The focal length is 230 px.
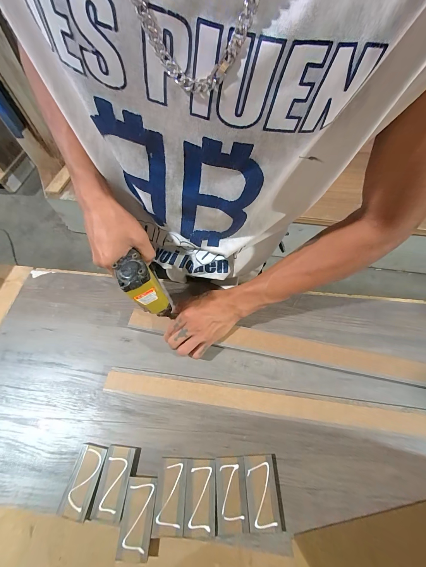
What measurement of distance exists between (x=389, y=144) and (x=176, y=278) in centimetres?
35.8

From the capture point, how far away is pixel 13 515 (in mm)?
312

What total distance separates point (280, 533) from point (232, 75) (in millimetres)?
480

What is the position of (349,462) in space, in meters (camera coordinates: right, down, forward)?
(0.195, 0.257, 0.328)

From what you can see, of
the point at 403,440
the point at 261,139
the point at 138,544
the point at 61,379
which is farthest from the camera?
the point at 61,379

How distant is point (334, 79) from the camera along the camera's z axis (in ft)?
0.507

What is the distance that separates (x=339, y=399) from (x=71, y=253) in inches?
71.86

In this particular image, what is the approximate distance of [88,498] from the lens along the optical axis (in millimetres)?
310

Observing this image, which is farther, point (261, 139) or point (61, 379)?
point (61, 379)

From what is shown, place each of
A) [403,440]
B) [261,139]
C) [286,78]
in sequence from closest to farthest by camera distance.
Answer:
[286,78] < [261,139] < [403,440]

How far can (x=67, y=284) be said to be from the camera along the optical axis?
1.566 ft

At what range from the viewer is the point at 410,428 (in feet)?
1.092

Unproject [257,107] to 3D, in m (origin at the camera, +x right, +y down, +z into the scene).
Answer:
(0.032, -0.128, 0.167)

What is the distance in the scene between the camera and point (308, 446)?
1.103 feet

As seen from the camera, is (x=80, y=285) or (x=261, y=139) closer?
(x=261, y=139)

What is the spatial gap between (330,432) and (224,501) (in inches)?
6.99

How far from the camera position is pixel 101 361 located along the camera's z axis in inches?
15.90

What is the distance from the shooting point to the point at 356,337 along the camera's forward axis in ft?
1.332

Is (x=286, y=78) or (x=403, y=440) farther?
(x=403, y=440)

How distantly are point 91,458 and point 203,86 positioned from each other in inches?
18.07

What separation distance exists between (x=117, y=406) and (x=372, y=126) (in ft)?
1.543

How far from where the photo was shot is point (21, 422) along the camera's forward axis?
1.200 ft

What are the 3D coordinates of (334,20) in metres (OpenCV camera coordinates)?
(0.069, -0.150, 0.131)
